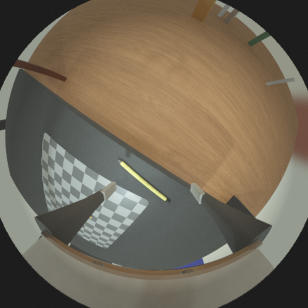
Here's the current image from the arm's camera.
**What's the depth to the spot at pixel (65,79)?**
Approx. 80.1 centimeters

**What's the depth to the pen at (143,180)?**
Approx. 19.0 centimeters

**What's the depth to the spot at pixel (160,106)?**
Approx. 101.2 centimeters

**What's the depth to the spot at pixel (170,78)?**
Approx. 91.7 centimeters

